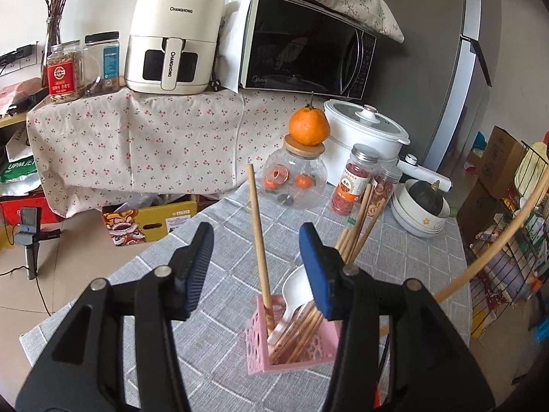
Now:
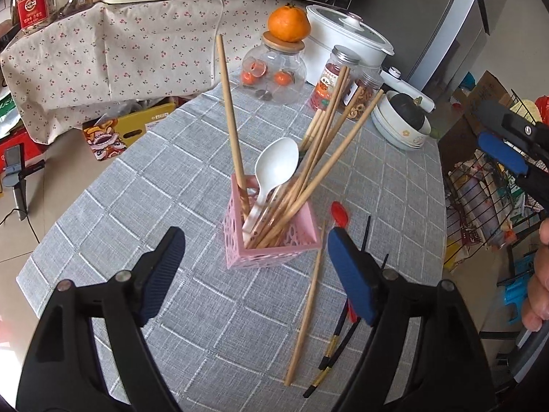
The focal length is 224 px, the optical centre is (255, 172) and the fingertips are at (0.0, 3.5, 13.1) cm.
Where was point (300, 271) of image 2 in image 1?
[322, 374]
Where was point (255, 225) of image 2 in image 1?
[280, 338]
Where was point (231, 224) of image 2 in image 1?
[254, 336]
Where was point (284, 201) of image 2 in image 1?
[309, 317]
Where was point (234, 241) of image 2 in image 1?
[258, 353]
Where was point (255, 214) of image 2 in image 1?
[281, 330]
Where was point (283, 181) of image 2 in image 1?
[309, 299]
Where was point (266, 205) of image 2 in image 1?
[291, 321]
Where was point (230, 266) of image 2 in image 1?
[251, 373]
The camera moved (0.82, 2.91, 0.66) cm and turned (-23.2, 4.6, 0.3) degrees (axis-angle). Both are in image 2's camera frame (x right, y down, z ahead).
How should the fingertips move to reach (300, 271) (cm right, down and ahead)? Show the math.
Match in image 1: (322, 374)
Lens distortion: too large to triangulate
Depth ≈ 26.4 cm
Right of the camera ≈ 5.8 cm
Down from the camera ≈ 12.7 cm
Offset = (right, down, depth) - fingertips = (5.8, 12.7, 26.4) - (0.0, 3.5, 13.1) = (5.8, 9.2, 13.3) cm
If I closed now, would that point be between the fingertips? no
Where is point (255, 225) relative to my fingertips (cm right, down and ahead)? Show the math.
Match in image 1: (280, 338)
Lens distortion: too large to triangulate
Depth ≈ 22.4 cm
Right of the camera = (x - centre x) × depth / focal length = (255 - 255) × 22.4 / 224 = 0.0 cm
Down from the camera = (y - centre y) × depth / focal length = (225 - 172) × 22.4 / 224 = 5.3 cm
Offset = (right, down, depth) - fingertips = (0.0, 5.3, 22.4) - (0.0, 3.5, 13.1) = (0.0, 1.8, 9.3) cm
If I closed now, would that point be between the fingertips? no
